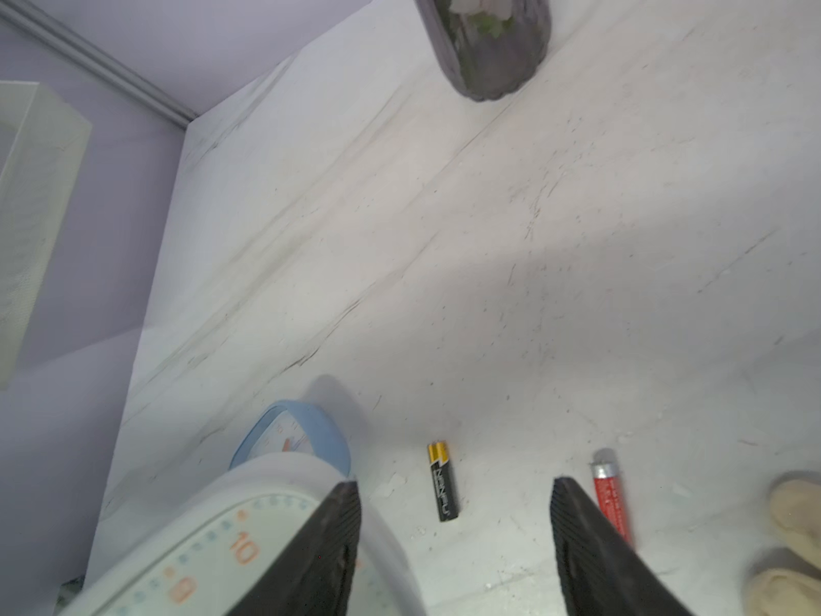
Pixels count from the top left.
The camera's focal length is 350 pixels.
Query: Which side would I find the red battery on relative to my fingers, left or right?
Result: right
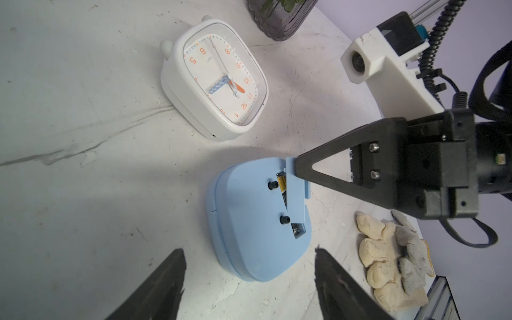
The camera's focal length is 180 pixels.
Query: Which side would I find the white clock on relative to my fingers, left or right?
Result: left
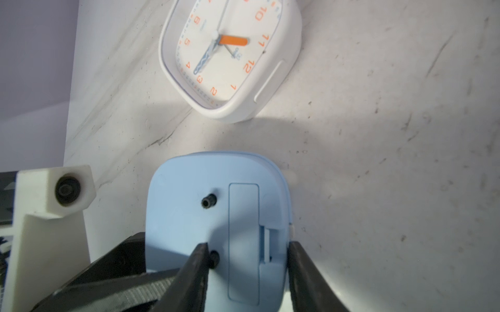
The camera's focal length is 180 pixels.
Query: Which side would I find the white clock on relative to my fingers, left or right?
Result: left
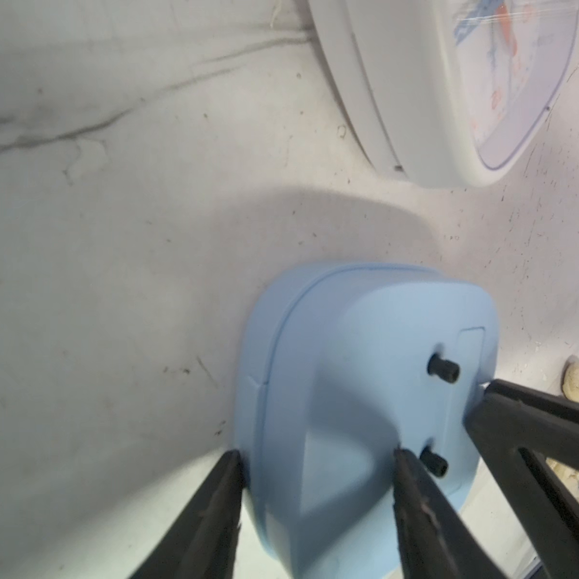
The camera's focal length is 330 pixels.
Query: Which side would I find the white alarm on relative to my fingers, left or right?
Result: right
